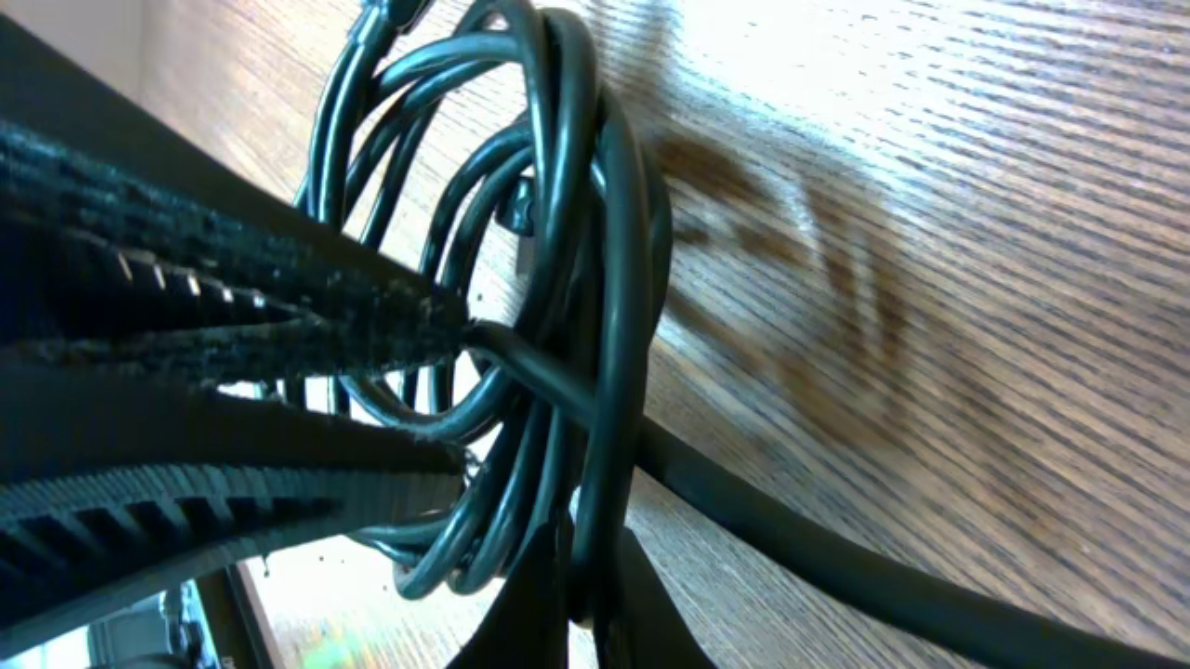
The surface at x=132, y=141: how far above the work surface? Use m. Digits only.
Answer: 0.101
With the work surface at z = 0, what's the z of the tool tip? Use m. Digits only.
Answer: 0.048
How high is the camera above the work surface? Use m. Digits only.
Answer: 0.113
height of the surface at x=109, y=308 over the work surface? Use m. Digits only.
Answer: 0.100
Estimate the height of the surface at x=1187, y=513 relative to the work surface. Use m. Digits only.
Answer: 0.000
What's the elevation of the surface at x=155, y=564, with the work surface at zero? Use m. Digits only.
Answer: 0.101
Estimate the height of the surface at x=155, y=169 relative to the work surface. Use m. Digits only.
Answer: 0.099
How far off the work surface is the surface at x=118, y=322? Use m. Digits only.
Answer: 0.099
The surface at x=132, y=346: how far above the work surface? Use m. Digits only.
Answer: 0.099
